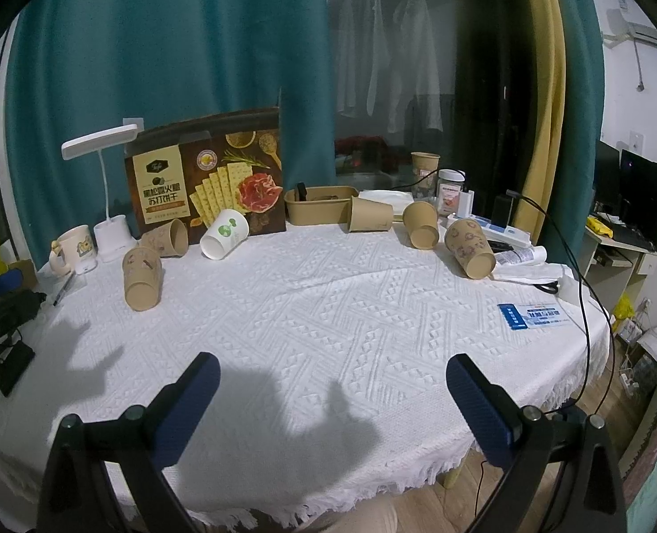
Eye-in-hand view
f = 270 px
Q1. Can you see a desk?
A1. Yes

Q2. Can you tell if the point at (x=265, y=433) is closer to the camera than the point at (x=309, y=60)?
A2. Yes

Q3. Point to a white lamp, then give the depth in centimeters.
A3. (x=105, y=209), 52.9 cm

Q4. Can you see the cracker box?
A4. Yes

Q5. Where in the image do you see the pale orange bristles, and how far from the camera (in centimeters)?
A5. No pale orange bristles visible

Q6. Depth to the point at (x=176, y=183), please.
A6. Roughly 47.5 cm

